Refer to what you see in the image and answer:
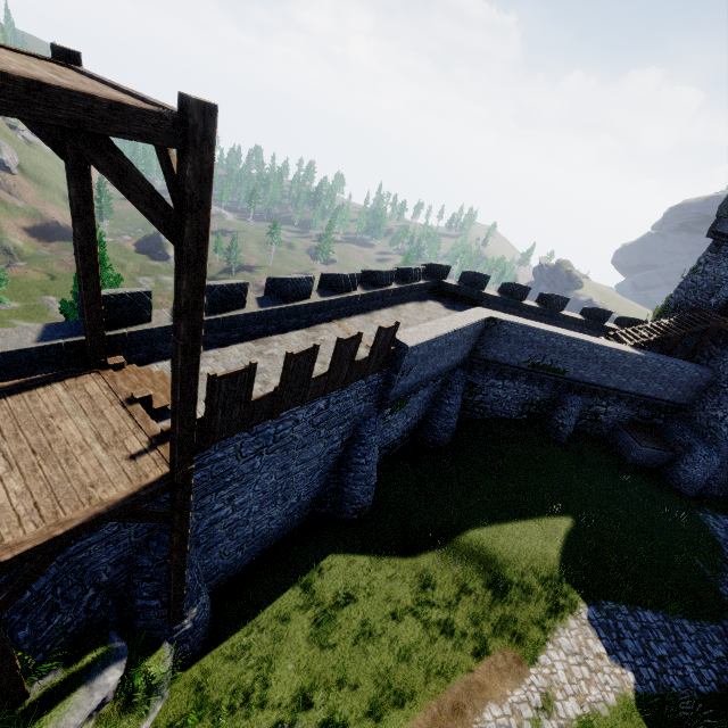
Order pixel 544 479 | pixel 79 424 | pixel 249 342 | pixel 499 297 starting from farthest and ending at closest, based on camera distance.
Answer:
pixel 499 297, pixel 544 479, pixel 249 342, pixel 79 424

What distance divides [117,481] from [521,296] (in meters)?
23.7

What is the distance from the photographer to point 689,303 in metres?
25.9

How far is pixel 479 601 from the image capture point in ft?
46.5

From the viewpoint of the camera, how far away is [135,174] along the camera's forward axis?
3.82 meters

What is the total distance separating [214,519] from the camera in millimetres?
10828

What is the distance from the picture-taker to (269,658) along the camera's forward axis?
11.3 metres

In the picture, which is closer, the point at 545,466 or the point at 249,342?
the point at 249,342

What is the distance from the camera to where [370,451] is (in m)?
15.7

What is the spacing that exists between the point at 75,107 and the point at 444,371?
57.1 ft

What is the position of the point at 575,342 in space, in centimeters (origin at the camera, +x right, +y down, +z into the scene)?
(1216, -121, 2097)

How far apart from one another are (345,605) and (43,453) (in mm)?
11260

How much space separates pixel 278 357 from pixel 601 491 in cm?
1984

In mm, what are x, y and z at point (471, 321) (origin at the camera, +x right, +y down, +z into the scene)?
(5297, -2102, 17938)

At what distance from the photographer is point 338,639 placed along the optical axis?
1223 centimetres

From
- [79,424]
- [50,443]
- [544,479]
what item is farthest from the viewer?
[544,479]

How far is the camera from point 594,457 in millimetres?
23516

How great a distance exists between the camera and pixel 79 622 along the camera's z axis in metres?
8.03

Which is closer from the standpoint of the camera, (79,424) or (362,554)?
(79,424)

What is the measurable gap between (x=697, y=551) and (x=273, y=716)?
2136 centimetres

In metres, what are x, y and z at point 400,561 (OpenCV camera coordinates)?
(1.61, 8.57, 15.80)

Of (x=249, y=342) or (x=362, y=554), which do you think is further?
(x=362, y=554)

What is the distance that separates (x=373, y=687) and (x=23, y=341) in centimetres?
1330
